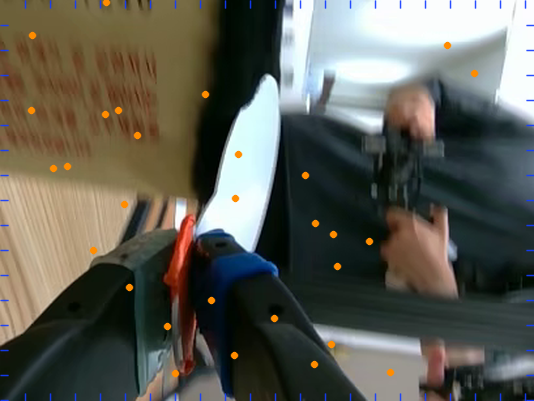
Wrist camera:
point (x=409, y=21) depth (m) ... 2.70
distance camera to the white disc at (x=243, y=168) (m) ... 0.15
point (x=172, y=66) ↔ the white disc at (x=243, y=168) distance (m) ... 0.04
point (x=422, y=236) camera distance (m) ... 0.87
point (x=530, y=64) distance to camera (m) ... 2.53
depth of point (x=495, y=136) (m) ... 1.08
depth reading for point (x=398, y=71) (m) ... 2.98
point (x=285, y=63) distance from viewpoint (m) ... 2.60
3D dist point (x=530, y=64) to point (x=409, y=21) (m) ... 0.61
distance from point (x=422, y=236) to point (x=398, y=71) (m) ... 2.30
